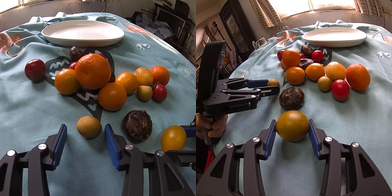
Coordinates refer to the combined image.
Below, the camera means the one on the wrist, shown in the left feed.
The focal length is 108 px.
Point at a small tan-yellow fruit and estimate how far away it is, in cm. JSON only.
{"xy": [89, 129], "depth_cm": 11.1}
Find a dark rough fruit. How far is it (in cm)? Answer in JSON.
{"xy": [137, 127], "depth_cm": 11.2}
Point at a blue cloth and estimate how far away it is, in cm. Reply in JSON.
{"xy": [3, 110], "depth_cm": 13.7}
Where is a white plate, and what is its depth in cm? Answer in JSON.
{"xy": [83, 32], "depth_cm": 32.0}
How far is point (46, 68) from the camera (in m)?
0.198
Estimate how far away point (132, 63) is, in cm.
20.8
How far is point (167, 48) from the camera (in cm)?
31.2
